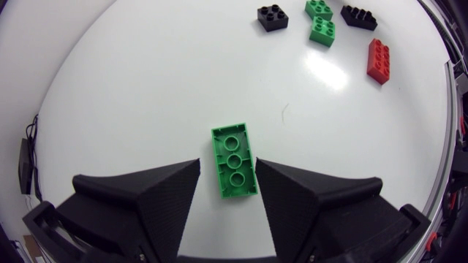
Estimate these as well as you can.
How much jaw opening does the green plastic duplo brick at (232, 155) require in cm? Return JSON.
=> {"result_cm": 3.1}
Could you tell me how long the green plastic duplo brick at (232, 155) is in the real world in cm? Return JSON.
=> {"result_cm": 6.3}
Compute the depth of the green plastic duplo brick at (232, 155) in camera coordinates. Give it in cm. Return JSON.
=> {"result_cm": 14.3}
